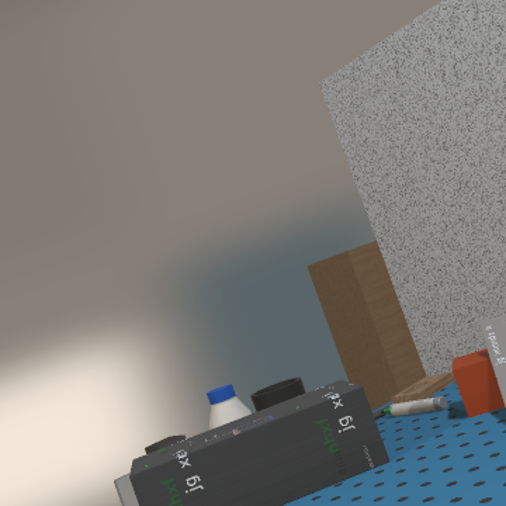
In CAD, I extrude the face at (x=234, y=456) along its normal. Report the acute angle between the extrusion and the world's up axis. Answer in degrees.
~90°
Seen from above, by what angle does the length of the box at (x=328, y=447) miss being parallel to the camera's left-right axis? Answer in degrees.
~7°
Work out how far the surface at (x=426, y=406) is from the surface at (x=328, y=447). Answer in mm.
~199 mm
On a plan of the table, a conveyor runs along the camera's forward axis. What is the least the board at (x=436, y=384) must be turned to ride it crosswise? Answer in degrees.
~45°
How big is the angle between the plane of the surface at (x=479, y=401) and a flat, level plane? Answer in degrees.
~90°
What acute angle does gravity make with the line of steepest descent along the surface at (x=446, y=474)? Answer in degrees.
~90°
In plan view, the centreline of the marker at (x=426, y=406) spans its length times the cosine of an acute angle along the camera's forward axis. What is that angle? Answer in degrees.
~41°
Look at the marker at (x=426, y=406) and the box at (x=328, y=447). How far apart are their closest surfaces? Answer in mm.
~99 mm
